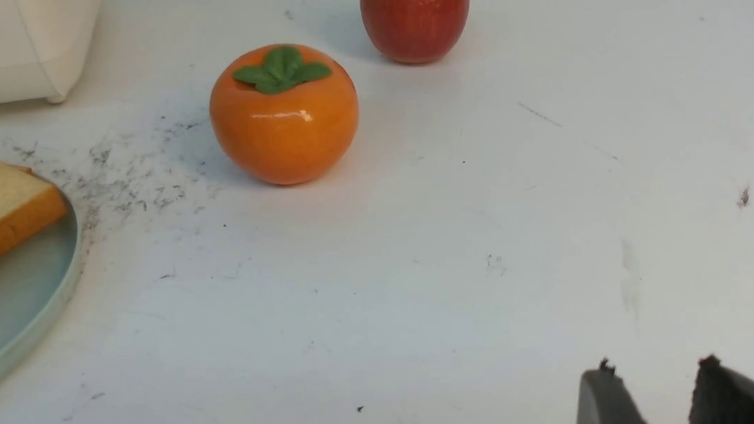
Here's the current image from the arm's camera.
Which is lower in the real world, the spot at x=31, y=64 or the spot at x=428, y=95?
spot at x=428, y=95
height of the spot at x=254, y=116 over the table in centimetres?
4.9
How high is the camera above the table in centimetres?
21.6
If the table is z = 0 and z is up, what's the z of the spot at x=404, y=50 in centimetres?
1.6
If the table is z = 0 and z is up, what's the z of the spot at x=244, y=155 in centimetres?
2.8
